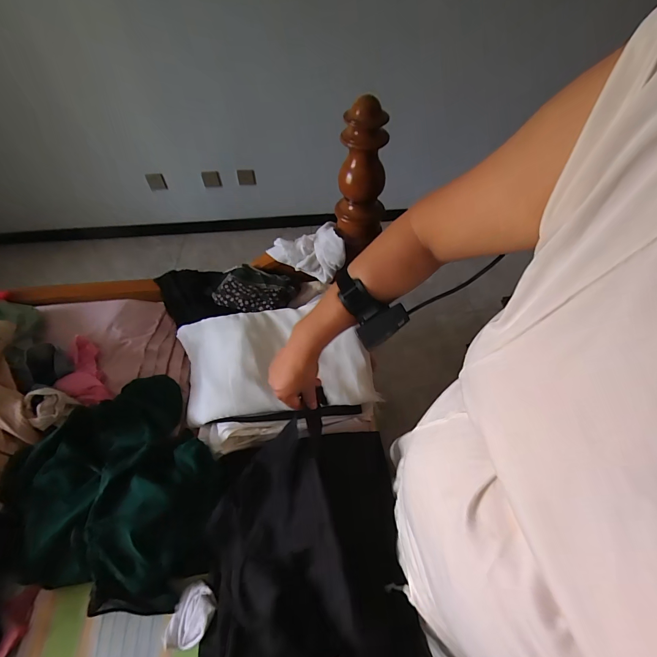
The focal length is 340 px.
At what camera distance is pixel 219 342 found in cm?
73.1

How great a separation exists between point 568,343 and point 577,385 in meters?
0.025

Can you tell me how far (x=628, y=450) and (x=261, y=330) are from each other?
0.637m

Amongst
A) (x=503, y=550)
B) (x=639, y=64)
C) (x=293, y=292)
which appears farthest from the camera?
(x=293, y=292)

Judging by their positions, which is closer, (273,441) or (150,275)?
(273,441)

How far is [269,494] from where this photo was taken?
0.563m

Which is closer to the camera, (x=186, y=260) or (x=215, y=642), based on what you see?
(x=215, y=642)

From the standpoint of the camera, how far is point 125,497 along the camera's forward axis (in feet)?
1.762

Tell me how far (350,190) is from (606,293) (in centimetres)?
64.8

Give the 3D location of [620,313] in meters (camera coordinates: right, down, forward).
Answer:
(0.157, -0.008, 0.181)

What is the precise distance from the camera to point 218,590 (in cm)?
54.0

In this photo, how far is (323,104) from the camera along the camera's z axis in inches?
37.40

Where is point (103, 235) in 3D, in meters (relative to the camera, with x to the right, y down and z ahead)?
(-1.402, -0.580, 2.093)

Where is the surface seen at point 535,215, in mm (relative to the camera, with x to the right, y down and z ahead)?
(153, -84, 248)

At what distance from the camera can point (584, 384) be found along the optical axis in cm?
19.6

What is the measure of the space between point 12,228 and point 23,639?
2.276m

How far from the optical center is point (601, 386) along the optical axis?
0.190m

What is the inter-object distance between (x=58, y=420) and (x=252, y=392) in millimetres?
348

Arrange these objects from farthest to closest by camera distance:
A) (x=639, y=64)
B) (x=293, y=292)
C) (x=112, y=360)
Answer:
(x=293, y=292) > (x=112, y=360) > (x=639, y=64)

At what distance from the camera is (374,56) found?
73.0cm

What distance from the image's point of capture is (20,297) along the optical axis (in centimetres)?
94.6

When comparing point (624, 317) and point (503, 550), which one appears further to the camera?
point (503, 550)

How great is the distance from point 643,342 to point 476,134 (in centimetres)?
80.6
